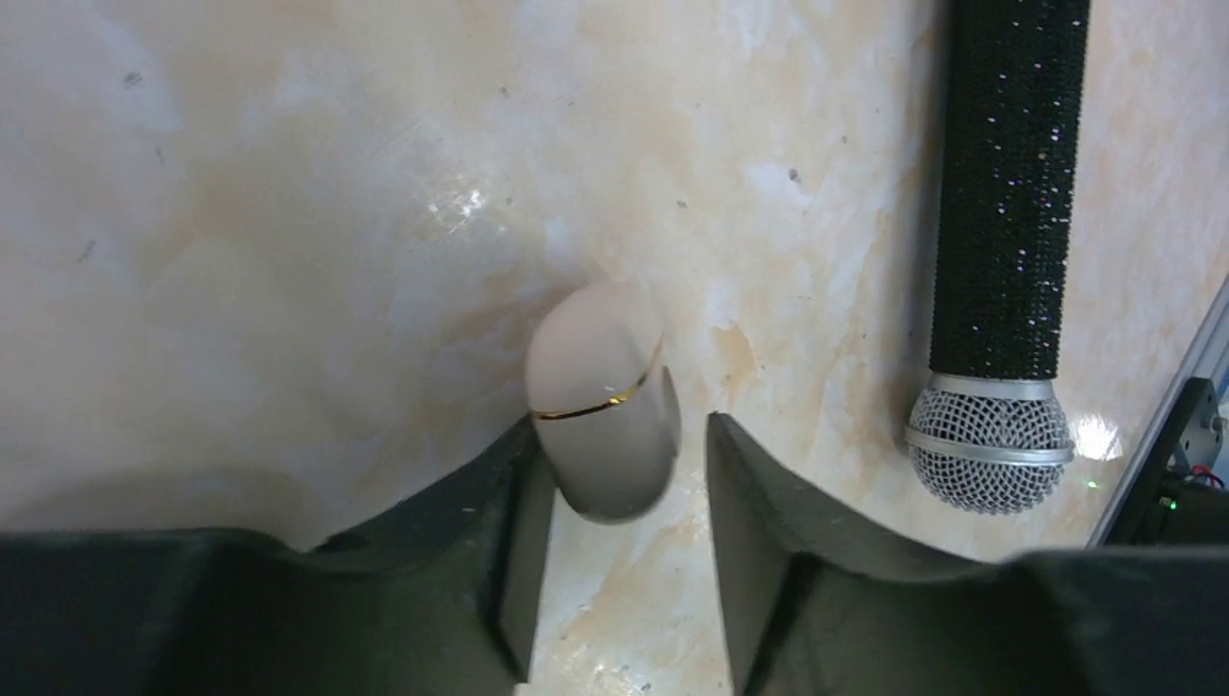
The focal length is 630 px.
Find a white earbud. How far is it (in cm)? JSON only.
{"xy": [603, 402], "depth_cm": 12.2}
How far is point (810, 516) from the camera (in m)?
0.09
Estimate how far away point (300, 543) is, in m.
0.13
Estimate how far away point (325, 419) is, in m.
0.13
